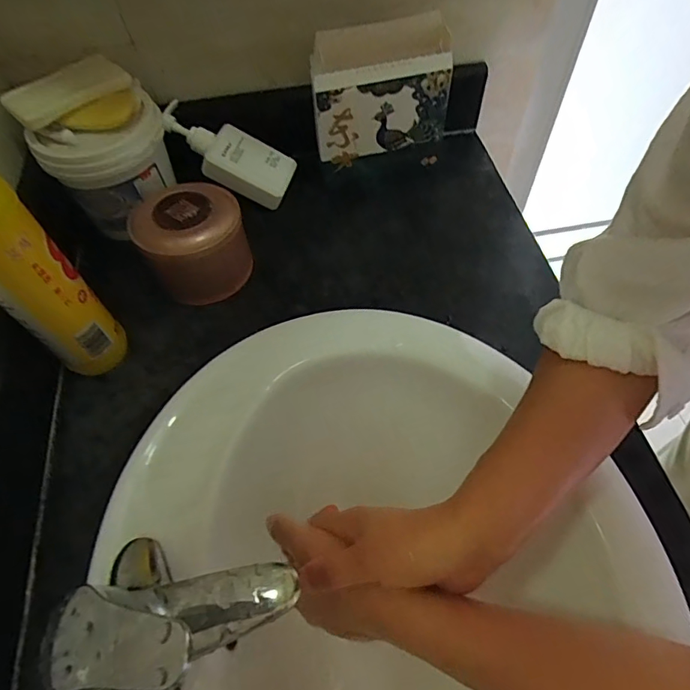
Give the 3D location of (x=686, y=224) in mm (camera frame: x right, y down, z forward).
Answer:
(185, -65, 258)

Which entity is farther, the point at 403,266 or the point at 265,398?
the point at 403,266

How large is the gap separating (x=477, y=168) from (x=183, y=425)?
0.443 m

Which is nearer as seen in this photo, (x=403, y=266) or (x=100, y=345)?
(x=100, y=345)

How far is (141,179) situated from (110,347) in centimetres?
17.8

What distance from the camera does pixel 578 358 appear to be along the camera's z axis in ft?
0.963

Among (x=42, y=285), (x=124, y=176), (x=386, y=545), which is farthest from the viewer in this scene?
(x=124, y=176)

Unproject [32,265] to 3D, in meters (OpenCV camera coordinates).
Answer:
(-0.220, -0.056, 0.335)

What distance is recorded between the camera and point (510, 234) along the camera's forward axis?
517 mm

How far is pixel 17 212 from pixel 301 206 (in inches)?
11.82

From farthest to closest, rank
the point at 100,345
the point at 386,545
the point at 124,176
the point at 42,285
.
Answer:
the point at 124,176 > the point at 100,345 > the point at 42,285 > the point at 386,545

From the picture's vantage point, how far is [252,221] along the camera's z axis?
548mm

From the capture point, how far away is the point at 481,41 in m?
0.551

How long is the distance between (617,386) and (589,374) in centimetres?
2.0

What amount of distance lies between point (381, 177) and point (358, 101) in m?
0.099

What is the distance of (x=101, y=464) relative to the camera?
1.308 feet

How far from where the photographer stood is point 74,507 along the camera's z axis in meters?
0.383

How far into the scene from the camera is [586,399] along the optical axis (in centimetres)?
29.7

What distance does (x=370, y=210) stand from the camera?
545 millimetres

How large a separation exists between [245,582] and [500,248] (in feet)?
1.323

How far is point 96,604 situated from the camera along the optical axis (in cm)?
24.1

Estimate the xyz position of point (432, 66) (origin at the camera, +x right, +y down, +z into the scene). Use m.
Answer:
(0.087, -0.279, 0.476)
